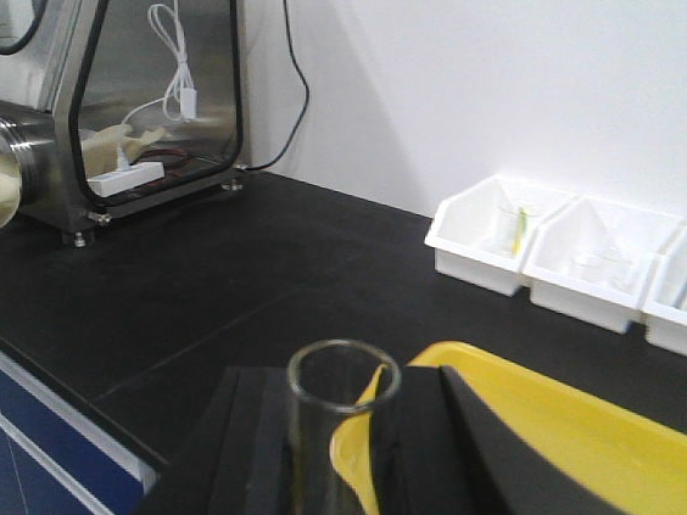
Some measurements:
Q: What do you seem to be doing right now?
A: Holding a clear cylindrical container over the bench.
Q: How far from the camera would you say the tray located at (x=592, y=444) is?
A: 62.8 centimetres
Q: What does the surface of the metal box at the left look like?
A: It has a smooth, shiny, silvery metal finish.
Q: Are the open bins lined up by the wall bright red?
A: No, they're white.
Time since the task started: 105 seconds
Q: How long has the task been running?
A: 105 seconds
